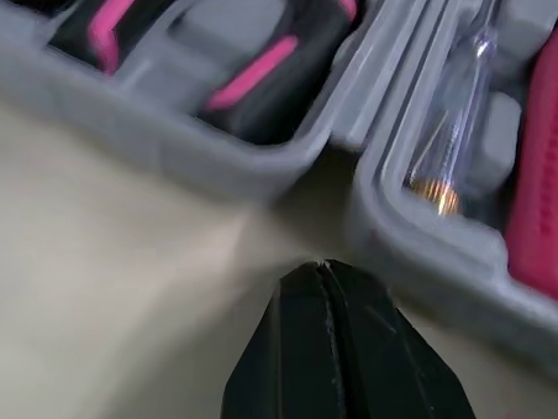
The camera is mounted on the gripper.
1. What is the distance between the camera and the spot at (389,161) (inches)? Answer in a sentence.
The distance from the camera to the spot at (389,161) is 3.9 in.
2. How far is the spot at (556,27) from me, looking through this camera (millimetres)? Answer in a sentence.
In camera coordinates, the spot at (556,27) has a depth of 148 mm.
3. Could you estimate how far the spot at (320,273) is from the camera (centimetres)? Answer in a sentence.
In this image, the depth of the spot at (320,273) is roughly 8.6 cm.
